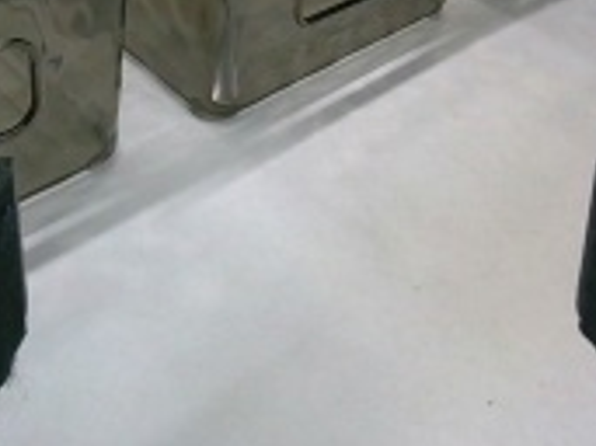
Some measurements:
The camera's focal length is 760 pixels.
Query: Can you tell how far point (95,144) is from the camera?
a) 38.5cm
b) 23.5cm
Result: b)
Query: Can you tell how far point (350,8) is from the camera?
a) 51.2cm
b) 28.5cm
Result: b)
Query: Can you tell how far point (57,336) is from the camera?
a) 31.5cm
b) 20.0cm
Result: b)
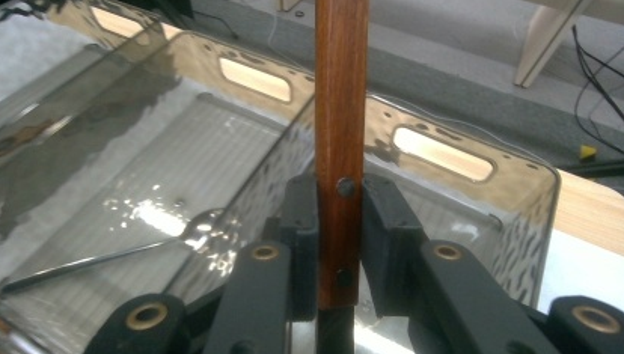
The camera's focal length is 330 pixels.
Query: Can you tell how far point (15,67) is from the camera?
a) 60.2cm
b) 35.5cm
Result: b)
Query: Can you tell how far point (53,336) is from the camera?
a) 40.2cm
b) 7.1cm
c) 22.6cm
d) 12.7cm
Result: c)
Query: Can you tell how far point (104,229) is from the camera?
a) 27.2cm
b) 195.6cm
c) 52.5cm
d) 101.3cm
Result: a)
